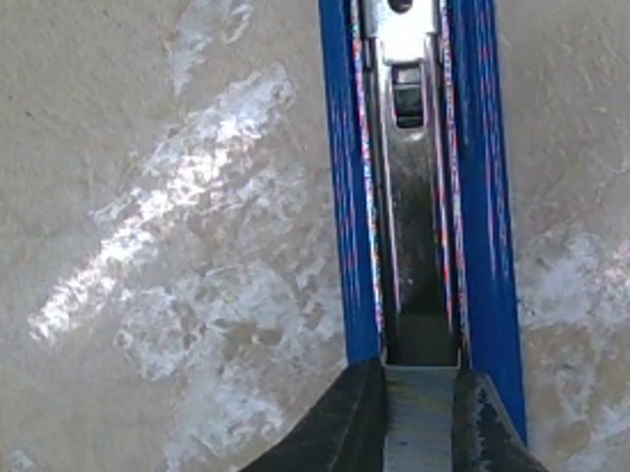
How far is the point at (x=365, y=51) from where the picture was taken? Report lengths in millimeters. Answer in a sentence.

The estimated depth of the point at (x=365, y=51) from the camera is 147 mm.

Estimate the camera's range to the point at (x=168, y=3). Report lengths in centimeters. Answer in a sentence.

The camera sees the point at (x=168, y=3) at a depth of 17.8 cm.

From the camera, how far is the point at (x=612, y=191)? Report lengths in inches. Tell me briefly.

The depth of the point at (x=612, y=191) is 6.7 in.

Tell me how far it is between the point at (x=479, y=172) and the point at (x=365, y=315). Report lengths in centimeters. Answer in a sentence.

The vector from the point at (x=479, y=172) to the point at (x=365, y=315) has a length of 3.2 cm.

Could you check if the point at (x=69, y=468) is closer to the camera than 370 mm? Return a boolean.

True

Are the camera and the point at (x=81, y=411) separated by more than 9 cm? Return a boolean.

True

